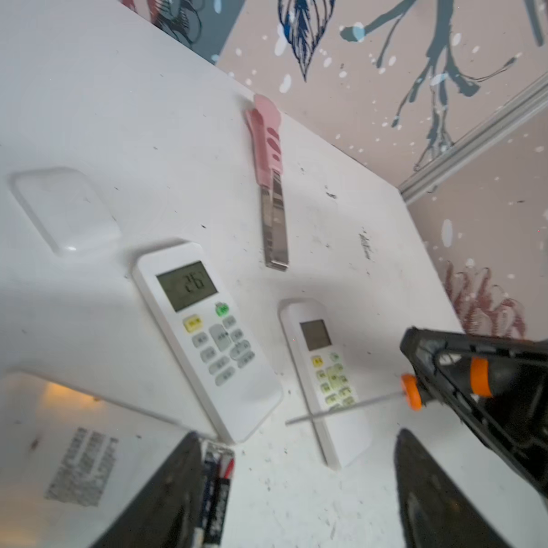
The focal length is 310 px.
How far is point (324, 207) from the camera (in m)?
0.454
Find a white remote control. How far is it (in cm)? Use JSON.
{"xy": [214, 345], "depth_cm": 21.0}
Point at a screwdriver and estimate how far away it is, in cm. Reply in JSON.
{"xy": [409, 392], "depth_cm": 17.7}
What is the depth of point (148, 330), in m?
0.199
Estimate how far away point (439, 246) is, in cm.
76.7
